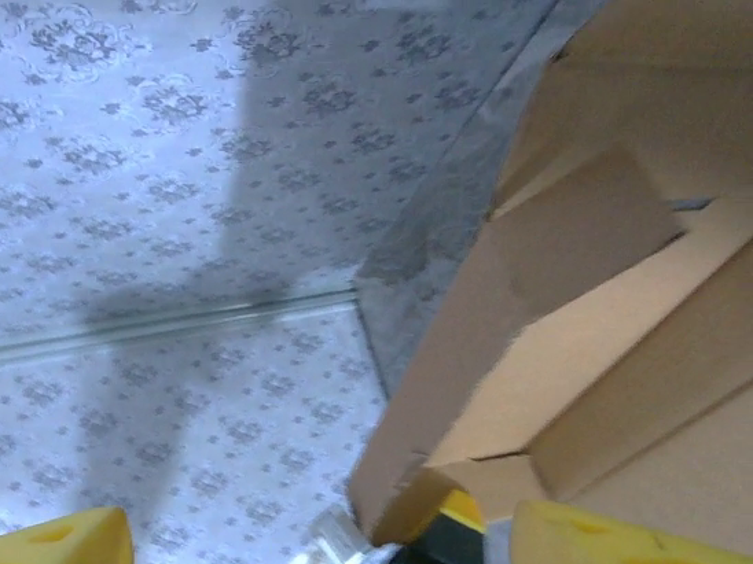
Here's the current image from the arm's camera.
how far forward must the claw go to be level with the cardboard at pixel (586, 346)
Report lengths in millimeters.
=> 208 mm along the approach axis.
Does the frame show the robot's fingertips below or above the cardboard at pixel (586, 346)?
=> In the frame, the robot's fingertips are below the cardboard at pixel (586, 346).
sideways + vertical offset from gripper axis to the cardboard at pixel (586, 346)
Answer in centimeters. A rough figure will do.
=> It's 16 cm right and 7 cm down in the gripper's frame.
